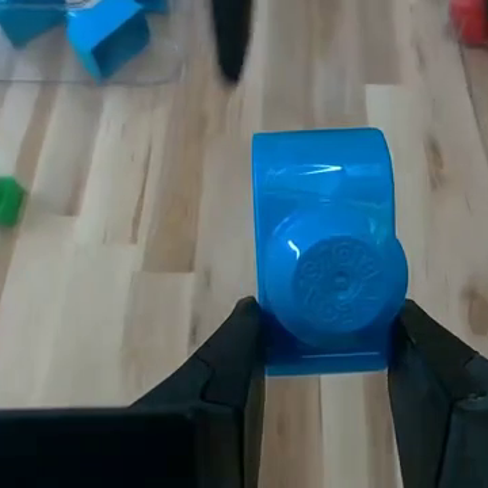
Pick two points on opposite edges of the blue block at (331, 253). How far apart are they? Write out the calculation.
Physical span: about 5.4 cm
Endpoints: (325, 131), (337, 372)
Apparent span = sqrt((337 - 325)^2 + (372 - 131)^2) = 241 px
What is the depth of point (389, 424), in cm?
27.1
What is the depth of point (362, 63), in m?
0.388
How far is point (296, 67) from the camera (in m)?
0.386
